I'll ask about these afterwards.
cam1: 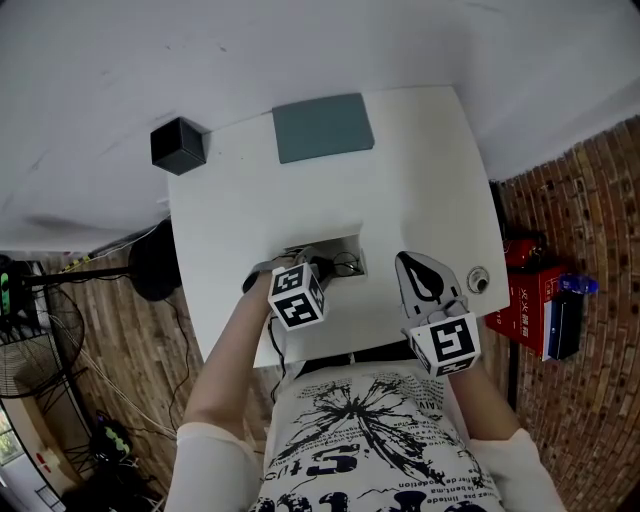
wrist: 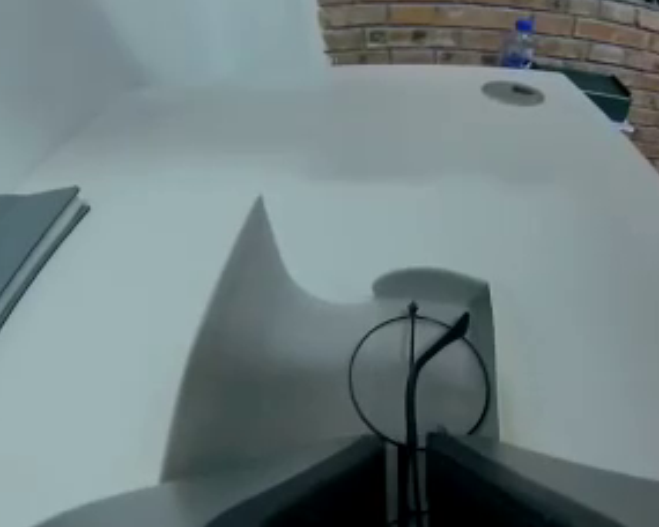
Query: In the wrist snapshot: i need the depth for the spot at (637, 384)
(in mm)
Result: 108 mm
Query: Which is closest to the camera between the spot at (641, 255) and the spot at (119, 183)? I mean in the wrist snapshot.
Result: The spot at (641, 255)
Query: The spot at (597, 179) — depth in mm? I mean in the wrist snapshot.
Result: 203 mm
